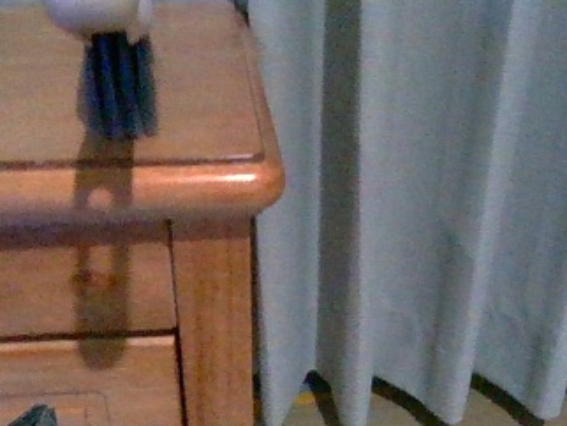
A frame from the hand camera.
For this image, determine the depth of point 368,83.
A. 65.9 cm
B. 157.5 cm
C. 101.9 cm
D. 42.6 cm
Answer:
A
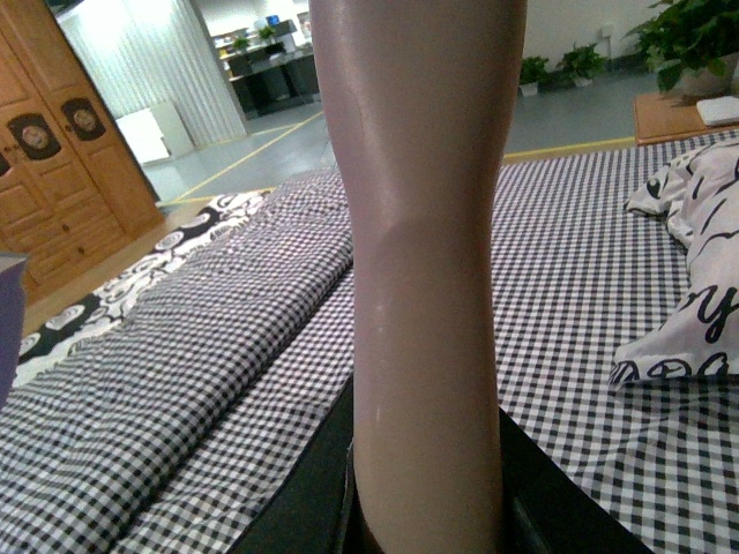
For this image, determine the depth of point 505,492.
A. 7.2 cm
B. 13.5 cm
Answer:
A
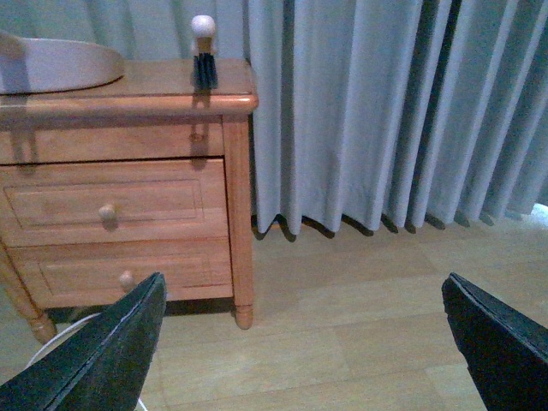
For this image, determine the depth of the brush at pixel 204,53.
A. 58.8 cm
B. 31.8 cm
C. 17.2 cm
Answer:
A
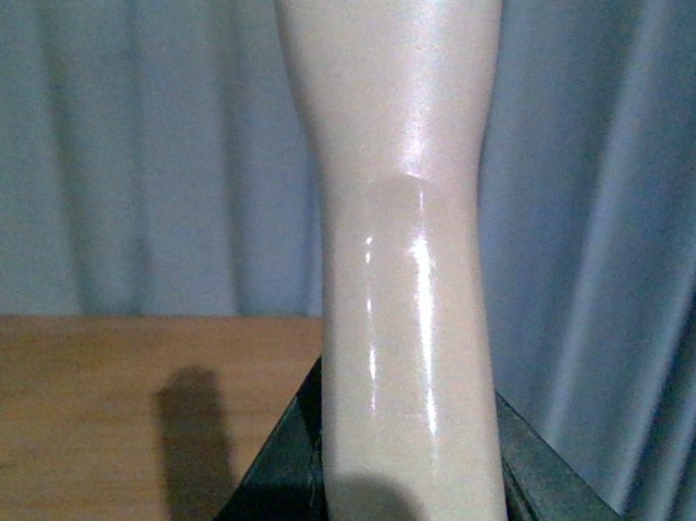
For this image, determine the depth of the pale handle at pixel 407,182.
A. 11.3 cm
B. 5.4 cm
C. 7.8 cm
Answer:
C
